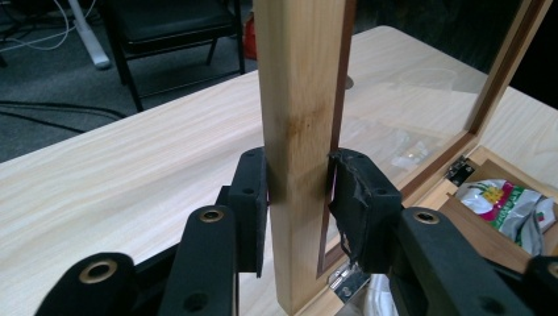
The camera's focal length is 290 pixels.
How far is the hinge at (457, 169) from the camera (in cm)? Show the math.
Physical size ≈ 1.7 cm
Opposite edges: (452, 163), (466, 178)
Apparent size = sqrt((466 - 452)^2 + (178 - 163)^2) = 21 px
Distance from the camera = focal length * physical size / apparent size = 290 * 1.7 / 21 = 23.5 cm
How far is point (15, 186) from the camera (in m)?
0.264
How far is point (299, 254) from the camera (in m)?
0.114
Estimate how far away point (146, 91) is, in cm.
131.3
